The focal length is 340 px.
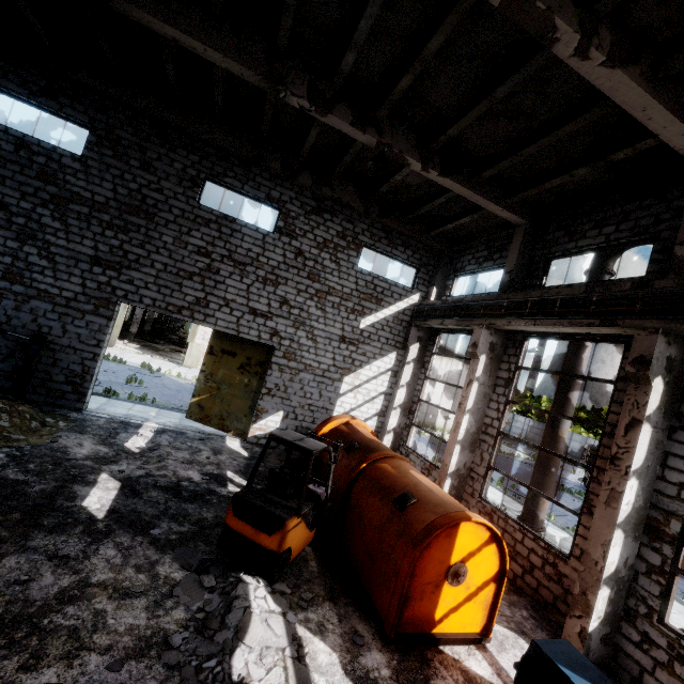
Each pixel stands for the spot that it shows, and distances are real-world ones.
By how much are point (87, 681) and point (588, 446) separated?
32.3 m

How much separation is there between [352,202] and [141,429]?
11.3 meters

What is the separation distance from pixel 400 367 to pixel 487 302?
5.26 m

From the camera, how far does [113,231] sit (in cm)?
1139

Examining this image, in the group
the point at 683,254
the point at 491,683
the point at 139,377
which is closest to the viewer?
the point at 491,683

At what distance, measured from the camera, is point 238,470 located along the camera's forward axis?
34.6ft

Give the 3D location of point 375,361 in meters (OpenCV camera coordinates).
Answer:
(1.45, 0.85, 14.77)

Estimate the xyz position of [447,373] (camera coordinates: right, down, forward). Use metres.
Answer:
(11.37, 3.41, 36.94)

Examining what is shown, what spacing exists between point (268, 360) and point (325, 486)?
6.43 metres

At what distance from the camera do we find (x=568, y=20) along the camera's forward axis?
5.24m

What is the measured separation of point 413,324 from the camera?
14789mm

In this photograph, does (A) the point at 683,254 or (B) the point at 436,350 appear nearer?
(A) the point at 683,254

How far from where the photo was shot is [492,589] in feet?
20.9

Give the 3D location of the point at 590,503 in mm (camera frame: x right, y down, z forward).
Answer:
(5458, 3556, 7512)

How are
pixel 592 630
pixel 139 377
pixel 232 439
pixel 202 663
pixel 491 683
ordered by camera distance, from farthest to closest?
pixel 139 377 → pixel 232 439 → pixel 592 630 → pixel 491 683 → pixel 202 663

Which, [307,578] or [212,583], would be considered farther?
[307,578]

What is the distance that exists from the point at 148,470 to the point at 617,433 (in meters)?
10.8

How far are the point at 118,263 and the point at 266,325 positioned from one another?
531 centimetres

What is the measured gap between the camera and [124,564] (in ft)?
18.1

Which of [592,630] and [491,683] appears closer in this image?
[491,683]

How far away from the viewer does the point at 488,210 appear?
10992 mm

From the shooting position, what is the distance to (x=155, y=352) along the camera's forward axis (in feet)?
103

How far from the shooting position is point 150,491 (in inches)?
311
